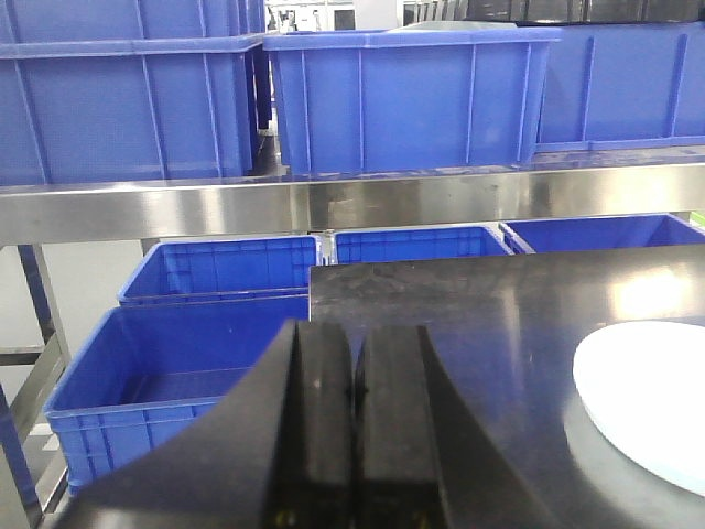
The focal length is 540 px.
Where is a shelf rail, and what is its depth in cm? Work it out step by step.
Location: (332, 203)
Edge pixels: (351, 178), (353, 228)
Size in pixels = √((353 - 351)² + (228 - 178)²) = 50 px
Actual size ≈ 5.9 cm
Depth = focal length · actual size / size in pixels = 540 · 5.9 / 50 = 63.7 cm
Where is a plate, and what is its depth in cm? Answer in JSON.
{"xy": [650, 402], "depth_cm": 40.3}
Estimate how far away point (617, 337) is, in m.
0.458
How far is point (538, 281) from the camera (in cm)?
59.2
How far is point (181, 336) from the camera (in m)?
1.139
